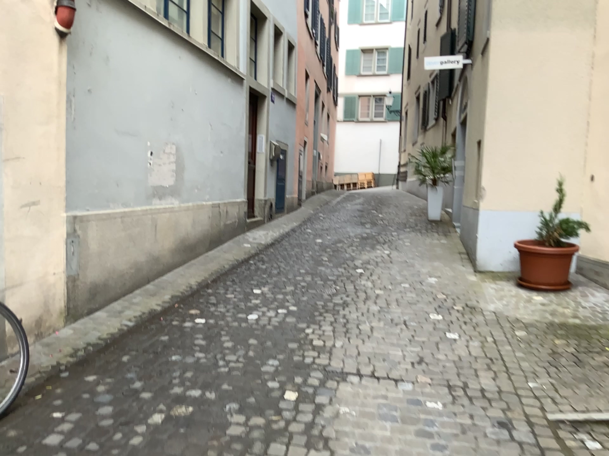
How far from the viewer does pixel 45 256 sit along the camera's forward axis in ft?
11.4

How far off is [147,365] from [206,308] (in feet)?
3.72

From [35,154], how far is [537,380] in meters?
3.49

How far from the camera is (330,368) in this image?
3.23 m

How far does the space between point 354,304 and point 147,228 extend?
2.10 metres

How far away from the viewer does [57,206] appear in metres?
3.57

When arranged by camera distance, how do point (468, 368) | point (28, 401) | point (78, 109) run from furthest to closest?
point (78, 109)
point (468, 368)
point (28, 401)

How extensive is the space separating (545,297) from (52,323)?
14.0 ft

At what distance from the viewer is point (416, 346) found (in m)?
3.60

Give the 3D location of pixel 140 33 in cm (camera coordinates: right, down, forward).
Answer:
(-144, -177, 457)

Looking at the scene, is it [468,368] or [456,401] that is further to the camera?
[468,368]

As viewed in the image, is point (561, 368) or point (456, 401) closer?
point (456, 401)

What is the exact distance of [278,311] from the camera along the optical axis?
4.27 m

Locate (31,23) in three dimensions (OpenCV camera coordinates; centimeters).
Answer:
(-170, -129, 318)

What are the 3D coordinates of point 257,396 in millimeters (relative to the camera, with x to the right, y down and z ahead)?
(-241, 952, 2846)

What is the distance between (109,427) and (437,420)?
1.67m

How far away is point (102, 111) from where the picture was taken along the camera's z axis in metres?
4.07

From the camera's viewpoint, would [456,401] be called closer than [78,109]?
Yes

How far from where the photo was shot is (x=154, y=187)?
494 cm

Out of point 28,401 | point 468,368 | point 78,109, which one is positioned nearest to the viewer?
point 28,401

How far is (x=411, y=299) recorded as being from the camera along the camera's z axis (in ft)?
15.2

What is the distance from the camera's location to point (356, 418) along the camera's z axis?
8.68ft

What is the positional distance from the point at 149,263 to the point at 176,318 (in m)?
1.08
